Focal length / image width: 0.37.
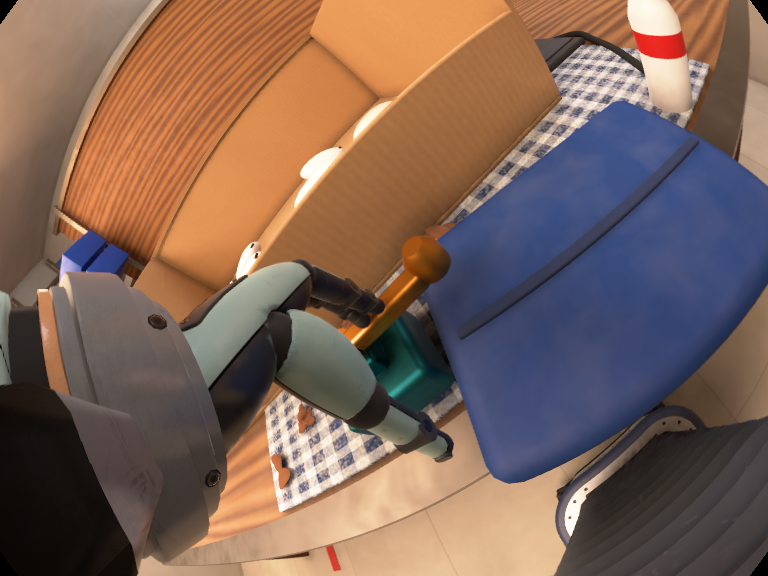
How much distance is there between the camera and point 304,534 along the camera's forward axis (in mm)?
217

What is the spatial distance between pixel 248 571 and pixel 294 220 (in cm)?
251.7

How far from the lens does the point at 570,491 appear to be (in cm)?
40.4

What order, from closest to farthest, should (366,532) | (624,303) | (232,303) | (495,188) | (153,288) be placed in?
1. (232,303)
2. (624,303)
3. (366,532)
4. (495,188)
5. (153,288)

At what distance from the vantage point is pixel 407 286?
0.608ft

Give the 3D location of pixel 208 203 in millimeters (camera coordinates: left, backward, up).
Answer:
(595, -794, 287)

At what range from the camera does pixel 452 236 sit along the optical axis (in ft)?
0.792

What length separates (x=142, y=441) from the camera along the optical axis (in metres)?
0.023

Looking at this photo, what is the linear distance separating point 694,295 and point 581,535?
0.336 meters

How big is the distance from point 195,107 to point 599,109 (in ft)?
6.612

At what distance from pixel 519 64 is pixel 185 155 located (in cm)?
198.1

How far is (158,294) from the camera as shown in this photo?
71.4 cm

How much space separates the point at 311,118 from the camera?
2.511 feet

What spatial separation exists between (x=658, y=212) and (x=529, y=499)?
901 millimetres

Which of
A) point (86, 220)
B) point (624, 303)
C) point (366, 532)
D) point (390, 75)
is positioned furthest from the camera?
point (86, 220)

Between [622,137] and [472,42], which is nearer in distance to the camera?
[622,137]

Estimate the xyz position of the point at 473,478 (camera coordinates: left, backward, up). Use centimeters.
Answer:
(-6.2, -15.7, -13.2)

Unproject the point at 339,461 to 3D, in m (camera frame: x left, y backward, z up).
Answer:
(0.046, -0.247, -0.177)

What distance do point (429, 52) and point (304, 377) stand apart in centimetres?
53.7

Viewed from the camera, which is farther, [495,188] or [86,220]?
[86,220]

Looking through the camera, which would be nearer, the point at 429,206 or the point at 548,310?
the point at 548,310

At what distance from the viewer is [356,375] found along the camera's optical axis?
82 mm

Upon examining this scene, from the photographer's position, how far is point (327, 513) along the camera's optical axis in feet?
0.709
